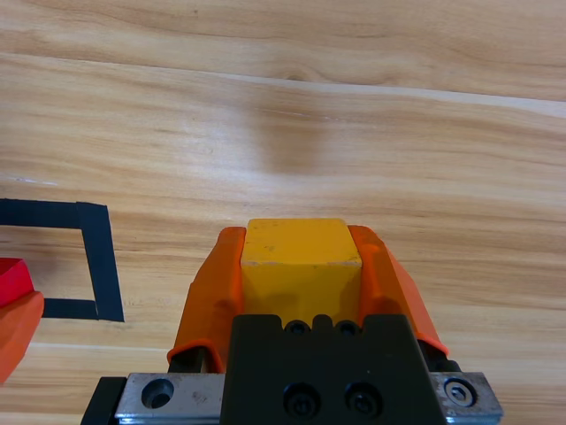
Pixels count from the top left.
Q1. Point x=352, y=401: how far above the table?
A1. It's 16.8 centimeters up.

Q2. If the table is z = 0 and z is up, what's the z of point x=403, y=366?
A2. Its height is 16.2 centimeters.

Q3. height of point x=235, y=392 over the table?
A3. It's 16.7 centimeters up.

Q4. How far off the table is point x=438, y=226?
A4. Its height is 0.0 centimeters.

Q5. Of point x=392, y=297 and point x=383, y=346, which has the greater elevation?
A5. Point x=383, y=346 is higher.

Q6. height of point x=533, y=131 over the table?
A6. Its height is 0.0 centimeters.

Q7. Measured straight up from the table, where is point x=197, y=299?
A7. It's 13.1 centimeters up.

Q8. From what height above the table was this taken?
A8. It's 21.0 centimeters up.

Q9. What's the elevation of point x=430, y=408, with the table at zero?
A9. Its height is 17.1 centimeters.

